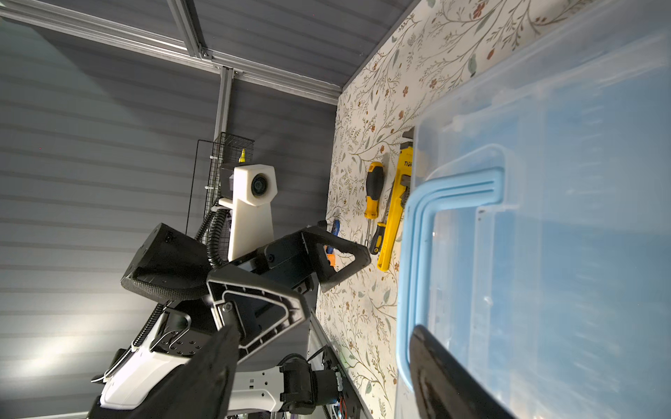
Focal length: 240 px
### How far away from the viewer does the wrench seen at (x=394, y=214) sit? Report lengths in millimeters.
406 mm

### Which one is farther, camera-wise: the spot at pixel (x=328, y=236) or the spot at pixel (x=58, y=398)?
the spot at pixel (x=58, y=398)

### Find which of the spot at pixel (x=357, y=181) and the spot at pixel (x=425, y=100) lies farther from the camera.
the spot at pixel (x=357, y=181)

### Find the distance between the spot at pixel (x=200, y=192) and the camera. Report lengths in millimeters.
734 mm

